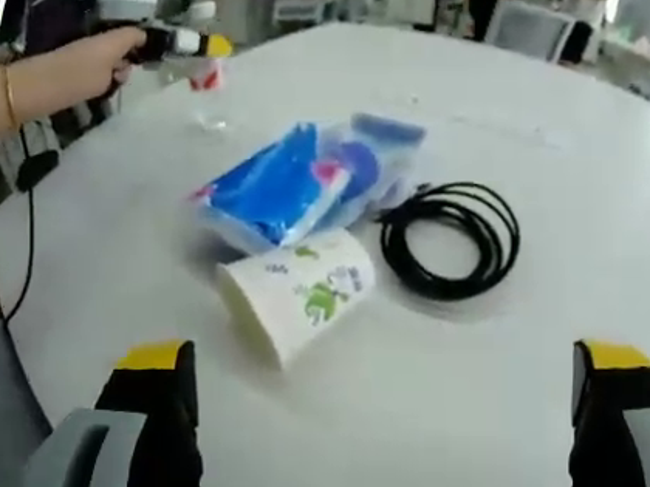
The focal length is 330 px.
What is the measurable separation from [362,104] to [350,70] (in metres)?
0.170

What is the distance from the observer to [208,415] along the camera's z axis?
176 millimetres

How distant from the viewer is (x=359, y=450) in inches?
6.20

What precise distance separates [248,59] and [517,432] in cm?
80.6

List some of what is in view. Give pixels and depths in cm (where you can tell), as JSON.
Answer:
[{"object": "coiled black cable", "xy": [455, 238]}, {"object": "blue plastic packet", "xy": [305, 183], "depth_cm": 27.3}, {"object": "paper cup", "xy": [299, 292], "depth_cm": 17.0}]

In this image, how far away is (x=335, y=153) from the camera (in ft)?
1.017

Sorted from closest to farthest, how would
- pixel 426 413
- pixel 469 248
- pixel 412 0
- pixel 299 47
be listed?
1. pixel 426 413
2. pixel 469 248
3. pixel 299 47
4. pixel 412 0

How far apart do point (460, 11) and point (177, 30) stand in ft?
10.072

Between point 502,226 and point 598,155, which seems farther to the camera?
point 598,155

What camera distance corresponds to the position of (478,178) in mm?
310

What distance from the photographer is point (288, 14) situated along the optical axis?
2.345m

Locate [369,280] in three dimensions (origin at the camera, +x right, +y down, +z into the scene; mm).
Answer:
(27, 23, 199)

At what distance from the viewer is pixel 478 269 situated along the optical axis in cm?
22.8

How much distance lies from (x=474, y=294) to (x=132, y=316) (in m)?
0.257

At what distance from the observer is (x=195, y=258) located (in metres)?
0.264

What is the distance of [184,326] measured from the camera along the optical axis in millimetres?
220

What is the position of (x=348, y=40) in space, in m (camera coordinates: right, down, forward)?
(0.047, -0.534, 0.751)

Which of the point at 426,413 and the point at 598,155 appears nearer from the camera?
the point at 426,413
